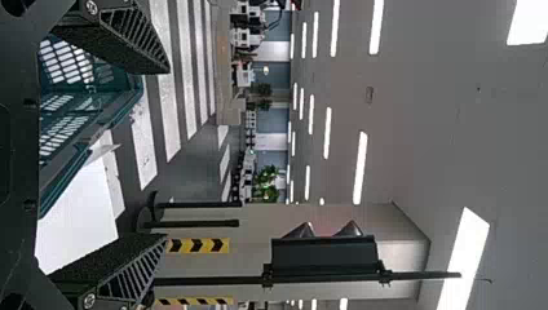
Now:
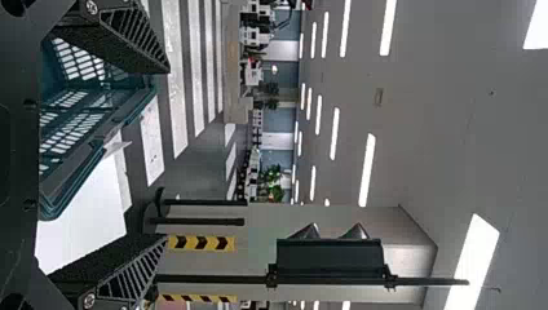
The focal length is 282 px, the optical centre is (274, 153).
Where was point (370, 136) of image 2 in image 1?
[362, 134]
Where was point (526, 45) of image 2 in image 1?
[509, 42]
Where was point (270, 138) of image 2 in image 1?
[264, 139]
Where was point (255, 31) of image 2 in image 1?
[245, 32]
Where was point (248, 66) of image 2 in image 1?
[240, 67]
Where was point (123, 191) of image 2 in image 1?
[114, 196]
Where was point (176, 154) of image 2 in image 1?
[169, 157]
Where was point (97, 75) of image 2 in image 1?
[82, 78]
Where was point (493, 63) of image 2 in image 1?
[478, 60]
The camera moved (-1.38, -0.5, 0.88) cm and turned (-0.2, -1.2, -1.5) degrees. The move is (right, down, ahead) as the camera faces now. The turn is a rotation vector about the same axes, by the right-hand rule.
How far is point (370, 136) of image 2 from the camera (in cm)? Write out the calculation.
Match in image 1: (362, 134)
Lens distortion: small
With the camera's turn undone = (362, 134) rotated by (0.2, 1.2, 1.5) degrees = (369, 135)
Shift in x = 369 − 370 = -1 px, too small to triangulate
Estimated depth ≈ 433.9 cm
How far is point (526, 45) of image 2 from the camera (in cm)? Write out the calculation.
Match in image 1: (509, 42)
Lens distortion: small
With the camera's turn undone = (509, 42) rotated by (0.2, 1.2, 1.5) degrees = (522, 45)
Shift in x = 522 − 526 = -4 px, too small to triangulate
Estimated depth ≈ 174.7 cm
